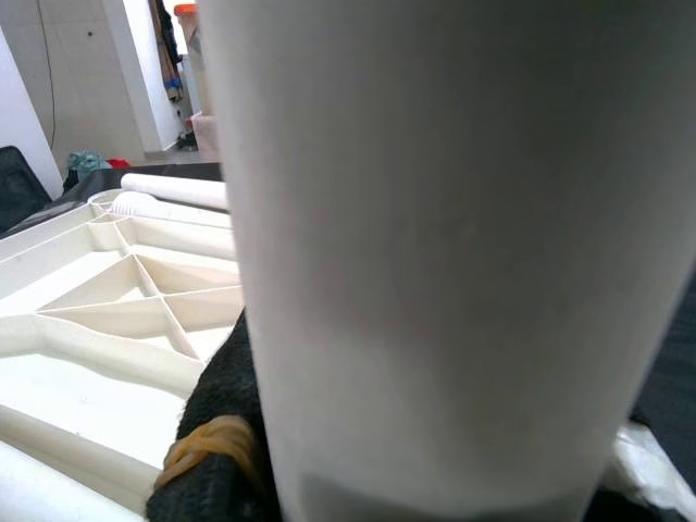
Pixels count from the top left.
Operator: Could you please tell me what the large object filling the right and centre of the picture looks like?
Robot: A smooth white cylinder or tube
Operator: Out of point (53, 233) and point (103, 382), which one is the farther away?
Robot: point (53, 233)
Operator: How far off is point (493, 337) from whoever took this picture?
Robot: 5.8 centimeters
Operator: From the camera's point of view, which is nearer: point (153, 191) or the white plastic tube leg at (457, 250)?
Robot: the white plastic tube leg at (457, 250)
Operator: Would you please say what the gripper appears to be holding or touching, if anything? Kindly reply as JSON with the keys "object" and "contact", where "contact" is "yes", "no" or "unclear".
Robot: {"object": "smooth white cylindrical object", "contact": "unclear"}
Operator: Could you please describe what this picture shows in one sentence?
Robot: A large smooth white cylindrical object fills much of the close-up view, with a ribbed white plastic piece and white tubes lying to its left, a black fabric-covered part with a tan band below, and a room with a doorway in the background.
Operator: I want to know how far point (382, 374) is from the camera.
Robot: 6.1 centimeters
